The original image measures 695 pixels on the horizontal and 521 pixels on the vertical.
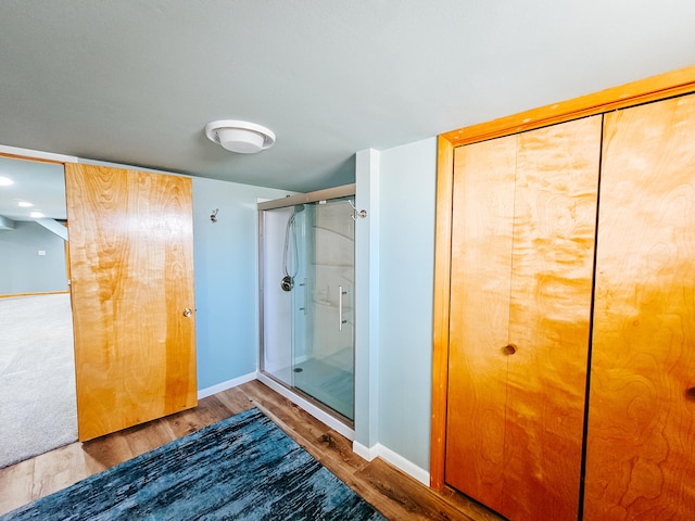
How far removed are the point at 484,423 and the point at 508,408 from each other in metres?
0.18

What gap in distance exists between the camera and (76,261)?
2035 millimetres

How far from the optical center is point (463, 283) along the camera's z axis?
163cm

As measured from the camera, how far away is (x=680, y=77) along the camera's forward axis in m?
1.05

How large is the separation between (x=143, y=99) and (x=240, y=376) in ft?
8.92

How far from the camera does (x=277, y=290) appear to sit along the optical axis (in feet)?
10.4

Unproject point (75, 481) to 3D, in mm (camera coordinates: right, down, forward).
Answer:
(-1697, 1379, 1761)

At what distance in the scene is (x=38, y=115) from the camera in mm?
1378

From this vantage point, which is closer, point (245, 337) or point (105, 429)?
point (105, 429)

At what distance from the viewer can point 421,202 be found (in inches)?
68.4

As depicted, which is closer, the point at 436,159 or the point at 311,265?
the point at 436,159

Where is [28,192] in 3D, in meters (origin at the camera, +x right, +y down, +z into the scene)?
(-4.18, -0.89, 3.70)

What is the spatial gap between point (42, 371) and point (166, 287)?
235cm

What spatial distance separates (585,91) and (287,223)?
2.52 meters

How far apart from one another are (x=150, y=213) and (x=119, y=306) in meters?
0.77

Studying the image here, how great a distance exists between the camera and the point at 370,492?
5.67 ft

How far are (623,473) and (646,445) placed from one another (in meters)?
0.17

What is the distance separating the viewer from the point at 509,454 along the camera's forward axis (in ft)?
4.95

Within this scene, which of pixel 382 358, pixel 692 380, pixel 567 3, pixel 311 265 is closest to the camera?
pixel 567 3

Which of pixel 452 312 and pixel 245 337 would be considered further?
pixel 245 337

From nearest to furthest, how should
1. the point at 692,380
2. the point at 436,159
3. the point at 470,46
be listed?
the point at 470,46
the point at 692,380
the point at 436,159

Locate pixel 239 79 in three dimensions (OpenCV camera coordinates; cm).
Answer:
(-42, -69, 108)

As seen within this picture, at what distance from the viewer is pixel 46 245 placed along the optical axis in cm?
809
